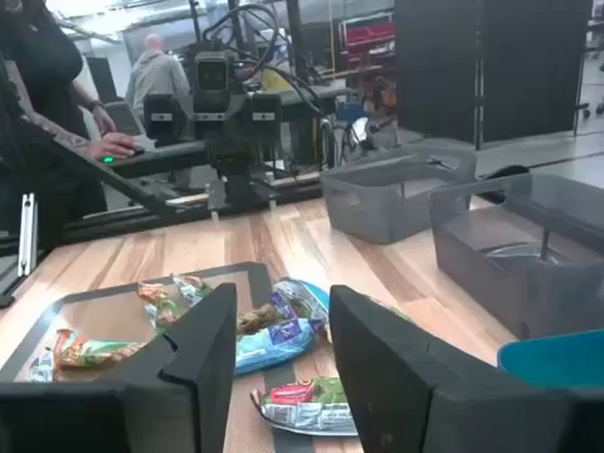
What horizontal-and-vertical displacement aligns the gripper with the blue bin at pixel (594, 359)? In m, please. Answer: It needs 0.194 m to the right and 0.099 m down.
How far should I advance the hand so its fingertips are level with the blue bin at pixel (594, 359)? In m, please. Answer: 0.100 m in the pointing direction.
